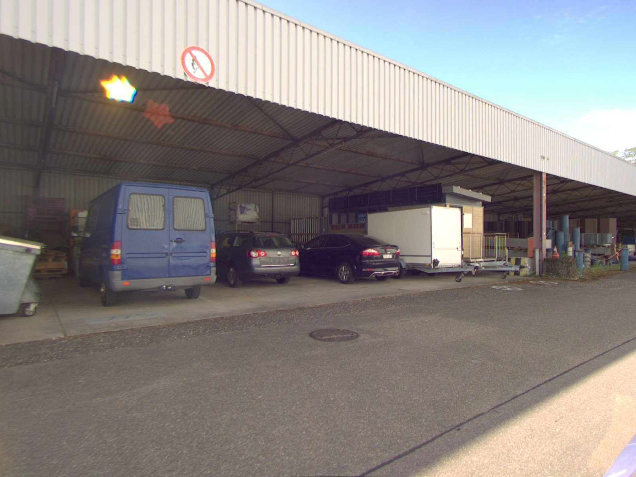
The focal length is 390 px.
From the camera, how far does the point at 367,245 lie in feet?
37.0

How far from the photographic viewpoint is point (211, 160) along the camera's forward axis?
17.6 meters

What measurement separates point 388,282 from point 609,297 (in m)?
5.71

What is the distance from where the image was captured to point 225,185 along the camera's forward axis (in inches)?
871

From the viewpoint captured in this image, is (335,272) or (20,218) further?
(20,218)

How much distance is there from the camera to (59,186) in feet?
58.4

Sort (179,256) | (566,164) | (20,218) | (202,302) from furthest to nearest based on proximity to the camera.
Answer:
(20,218), (566,164), (202,302), (179,256)

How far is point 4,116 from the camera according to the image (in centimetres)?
1214

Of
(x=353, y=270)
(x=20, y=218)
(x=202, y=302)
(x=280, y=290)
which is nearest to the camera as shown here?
(x=202, y=302)

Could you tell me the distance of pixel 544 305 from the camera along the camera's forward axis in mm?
8239

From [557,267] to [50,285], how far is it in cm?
1607

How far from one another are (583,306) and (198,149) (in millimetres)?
13481

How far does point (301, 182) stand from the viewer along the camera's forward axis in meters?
22.8

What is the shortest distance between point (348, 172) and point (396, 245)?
966 cm

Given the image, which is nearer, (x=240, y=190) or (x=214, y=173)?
(x=214, y=173)

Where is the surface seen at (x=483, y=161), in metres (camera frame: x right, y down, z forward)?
(8.32, -3.70, 19.37)

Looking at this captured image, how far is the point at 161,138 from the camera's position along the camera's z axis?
14.6 m

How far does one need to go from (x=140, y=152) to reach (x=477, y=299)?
540 inches

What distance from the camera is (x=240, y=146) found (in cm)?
1586

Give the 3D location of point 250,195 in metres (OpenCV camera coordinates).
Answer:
(-3.92, -2.40, 23.13)

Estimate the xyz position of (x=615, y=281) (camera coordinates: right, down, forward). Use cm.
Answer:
(996, 139, 1278)

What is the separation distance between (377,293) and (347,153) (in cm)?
929

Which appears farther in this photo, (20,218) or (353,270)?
(20,218)
